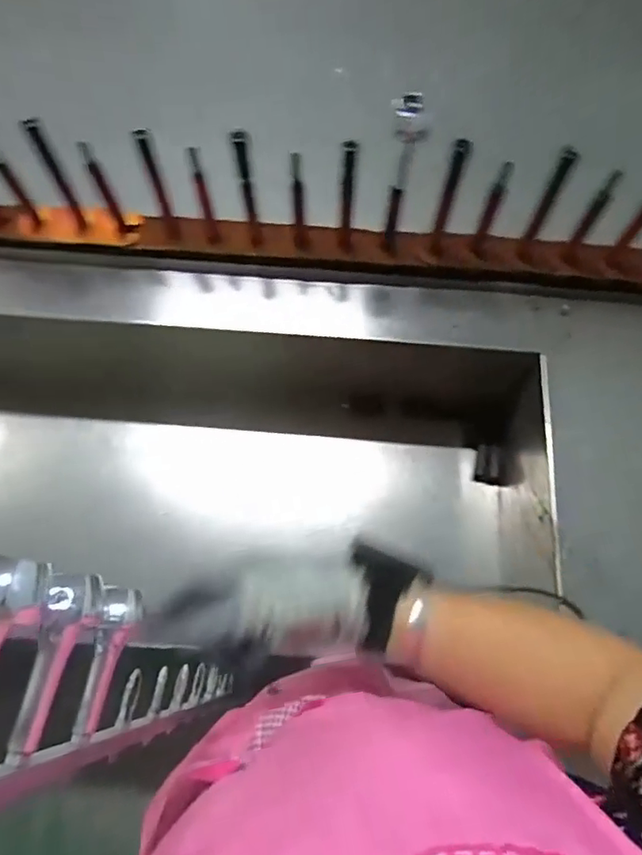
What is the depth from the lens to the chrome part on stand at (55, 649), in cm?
27.9
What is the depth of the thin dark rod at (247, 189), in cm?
57.8
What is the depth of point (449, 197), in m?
0.56
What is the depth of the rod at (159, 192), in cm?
58.1
